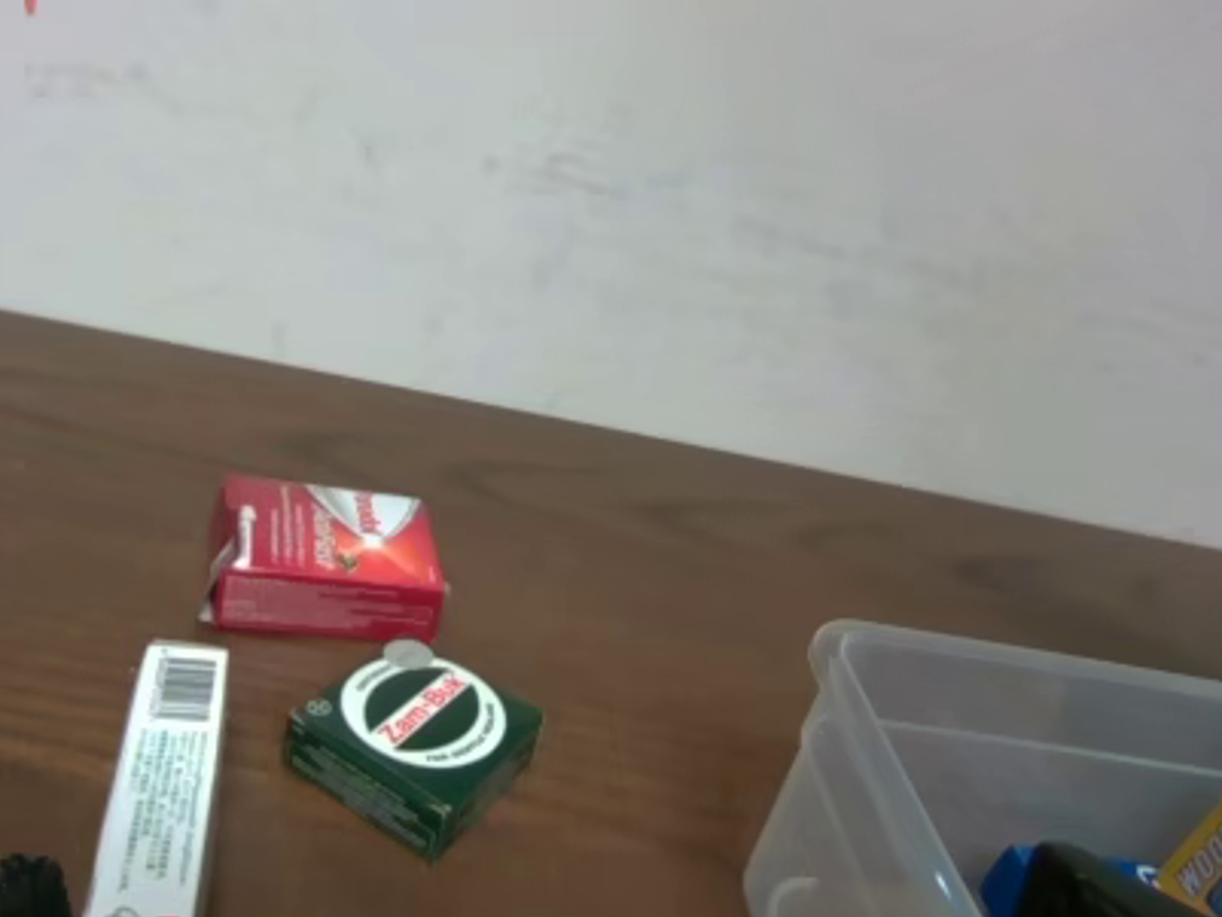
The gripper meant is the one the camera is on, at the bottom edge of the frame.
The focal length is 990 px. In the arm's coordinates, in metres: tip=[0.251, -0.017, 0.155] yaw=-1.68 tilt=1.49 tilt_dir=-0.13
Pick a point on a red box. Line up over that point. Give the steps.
Red box: pixel (324, 549)
Going straight down, the gripper lands: below the image
Gap right in the image ≈ -0.043 m
Gap up in the image ≈ 0.268 m
Image right, in the arm's axes = (cos(yaw), sin(yaw)) = (cos(-1.68), sin(-1.68)) = (-0.109, -0.994)
Image up, in the arm's axes = (-sin(yaw), cos(yaw)) = (0.994, -0.109)
Move = gap right × image right + gap up × image up = -0.043 × (-0.109, -0.994) + 0.268 × (0.994, -0.109) = (0.271, 0.014) m
New position = tip + move = (0.251, -0.017) + (0.271, 0.014) = (0.522, -0.003) m
Length of the move = √(0.271² + 0.014²) = 0.271 m
Lined up to begin with (within 0.02 m)? 0.271 ≥ 0.02, so no
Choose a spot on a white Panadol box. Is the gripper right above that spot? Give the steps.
White Panadol box: pixel (150, 866)
Going straight down, the gripper lands: below the image
Gap right in the image ≈ -0.055 m
Gap up in the image ≈ 0.093 m
Image right, in the arm's axes = (cos(yaw), sin(yaw)) = (cos(-1.68), sin(-1.68)) = (-0.109, -0.994)
Image up, in the arm's axes = (-sin(yaw), cos(yaw)) = (0.994, -0.109)
Move = gap right × image right + gap up × image up = -0.055 × (-0.109, -0.994) + 0.093 × (0.994, -0.109) = (0.098, 0.045) m
New position = tip + move = (0.251, -0.017) + (0.098, 0.045) = (0.349, 0.028) m
Length of the move = √(0.098² + 0.045²) = 0.108 m
Lined up (within 0.02 m)? 0.108 ≥ 0.02, so no
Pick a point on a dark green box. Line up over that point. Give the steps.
Dark green box: pixel (412, 741)
Going straight down, the gripper lands: below the image
Gap right in the image ≈ 0.002 m
Gap up in the image ≈ 0.178 m
Image right, in the arm's axes = (cos(yaw), sin(yaw)) = (cos(-1.68), sin(-1.68)) = (-0.109, -0.994)
Image up, in the arm's axes = (-sin(yaw), cos(yaw)) = (0.994, -0.109)
Move = gap right × image right + gap up × image up = 0.002 × (-0.109, -0.994) + 0.178 × (0.994, -0.109) = (0.177, -0.021) m
New position = tip + move = (0.251, -0.017) + (0.177, -0.021) = (0.428, -0.038) m
Length of the move = √(0.177² + (-0.021)²) = 0.178 m
Lined up to begin with (within 0.02 m)? 0.178 ≥ 0.02, so no
